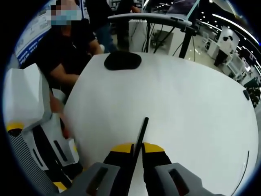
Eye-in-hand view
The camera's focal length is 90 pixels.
camera proximity the mouse located at x=122, y=60 vs the desk located at x=187, y=106: The desk.
range to the surface at x=170, y=37: 119.1cm.
camera-nearest of the surface at x=190, y=48 and the surface at x=71, y=93: The surface at x=71, y=93.
the surface at x=186, y=82 distance from viewpoint: 19.8cm.
viewer distance to the surface at x=170, y=93: 17.7cm.
the surface at x=82, y=94 distance from lens: 17.4cm.
depth at the surface at x=140, y=94: 17.3cm.
